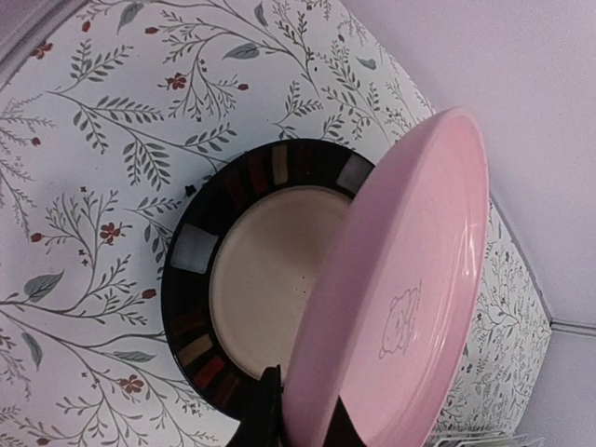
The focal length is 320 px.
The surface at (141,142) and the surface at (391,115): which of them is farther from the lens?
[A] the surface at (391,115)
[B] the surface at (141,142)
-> [A]
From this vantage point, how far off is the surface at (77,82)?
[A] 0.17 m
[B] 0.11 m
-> [A]
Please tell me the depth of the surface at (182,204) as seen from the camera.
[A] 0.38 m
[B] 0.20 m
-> [B]
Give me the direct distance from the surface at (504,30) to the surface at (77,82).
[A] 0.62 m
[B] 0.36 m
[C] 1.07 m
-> [B]
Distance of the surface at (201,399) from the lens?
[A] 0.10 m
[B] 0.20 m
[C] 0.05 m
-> [B]
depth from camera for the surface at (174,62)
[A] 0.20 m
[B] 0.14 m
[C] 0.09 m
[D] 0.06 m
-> [A]
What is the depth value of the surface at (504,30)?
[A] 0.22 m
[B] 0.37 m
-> [A]
